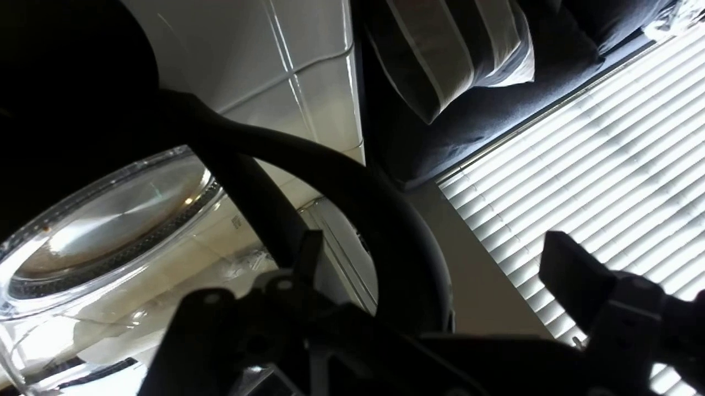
nearest to cam (the point at (x=190, y=60)|the point at (x=536, y=116))	the point at (x=190, y=60)
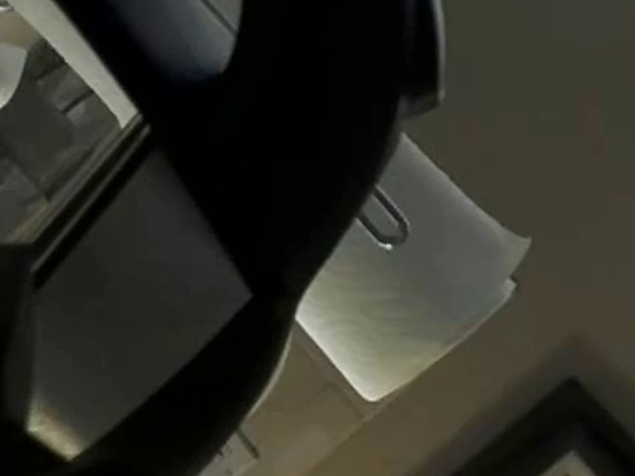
nearest to cam (the point at (x=444, y=471)|the point at (x=122, y=338))	the point at (x=122, y=338)
